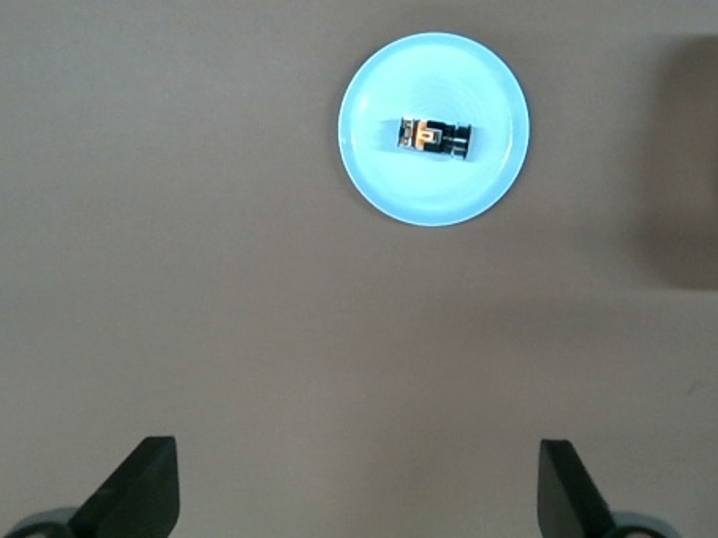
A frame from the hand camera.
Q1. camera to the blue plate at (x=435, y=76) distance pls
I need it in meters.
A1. 0.599 meters.

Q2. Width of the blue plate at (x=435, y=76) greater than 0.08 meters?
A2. Yes.

